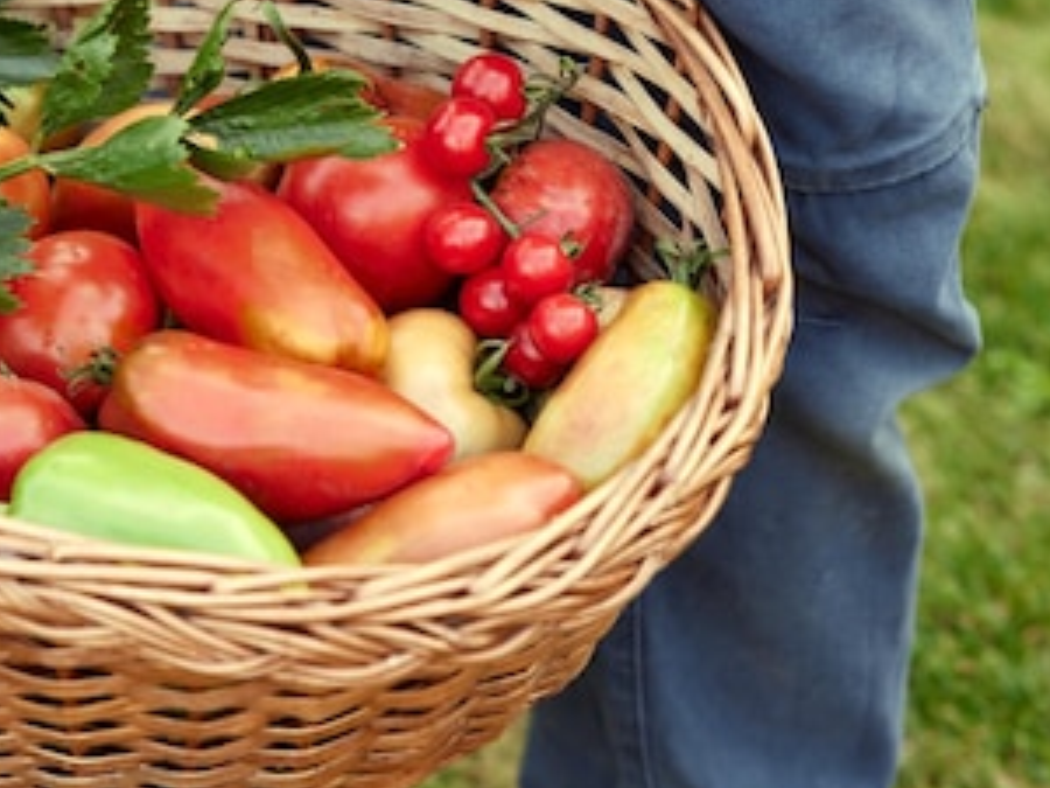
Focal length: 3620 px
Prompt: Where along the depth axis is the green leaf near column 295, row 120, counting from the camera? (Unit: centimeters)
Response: approx. 128 cm

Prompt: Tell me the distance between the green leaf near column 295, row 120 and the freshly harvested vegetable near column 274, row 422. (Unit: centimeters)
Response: approx. 12 cm

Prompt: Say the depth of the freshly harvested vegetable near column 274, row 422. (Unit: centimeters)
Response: approx. 122 cm

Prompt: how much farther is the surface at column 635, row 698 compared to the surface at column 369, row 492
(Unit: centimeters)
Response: approx. 24 cm

